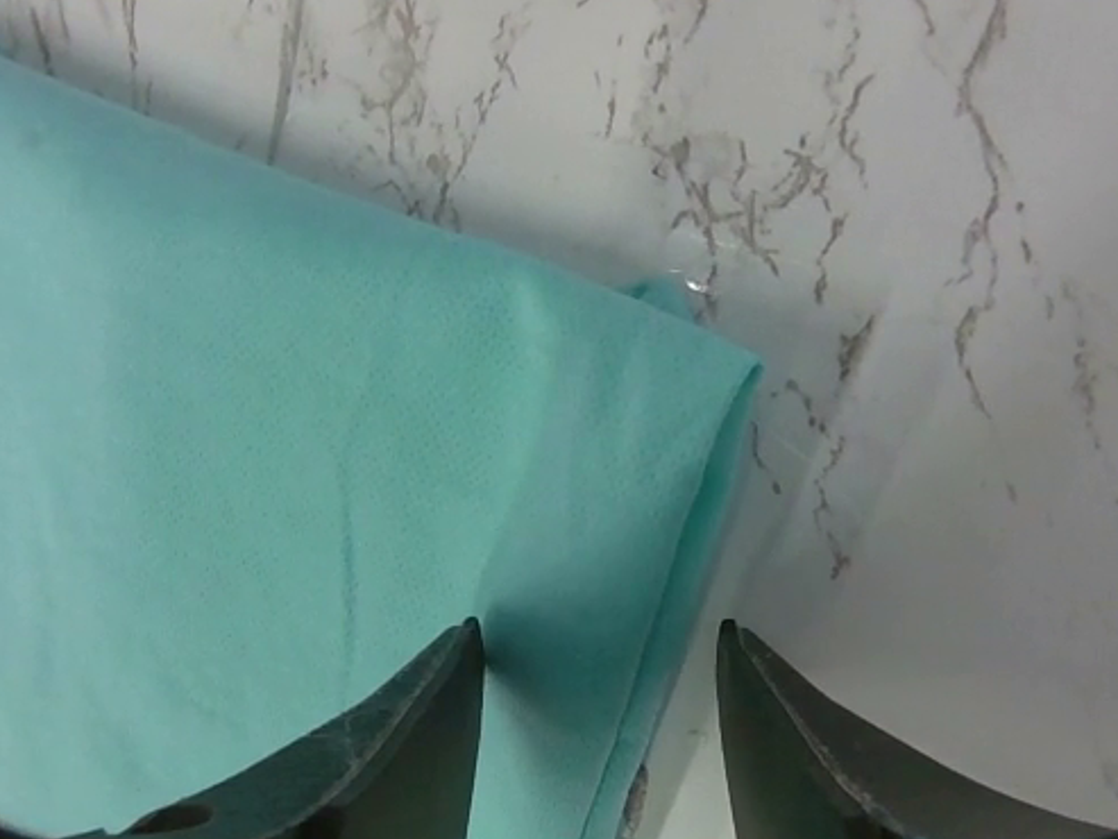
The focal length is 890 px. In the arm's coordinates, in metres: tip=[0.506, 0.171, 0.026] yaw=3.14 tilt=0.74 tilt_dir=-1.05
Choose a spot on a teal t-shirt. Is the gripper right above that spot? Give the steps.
Teal t-shirt: at (227, 506)
Going straight down, the gripper lands at: (596, 654)
Offset right in the picture ≈ -0.078 m
Offset up in the picture ≈ 0.020 m
Picture right, in the arm's axes = (cos(yaw), sin(yaw)) = (cos(3.14), sin(3.14)) = (-1.000, 0.002)
Picture up, in the arm's axes = (-sin(yaw), cos(yaw)) = (-0.002, -1.000)
Move = offset right × picture right + offset up × picture up = -0.078 × (-1.000, 0.002) + 0.020 × (-0.002, -1.000) = (0.078, -0.020) m
New position = tip + move = (0.506, 0.171) + (0.078, -0.020) = (0.584, 0.151) m
Length of the move = √(0.078² + (-0.020)²) = 0.081 m
Lined up (within 0.02 m)? 0.081 ≥ 0.02, so no
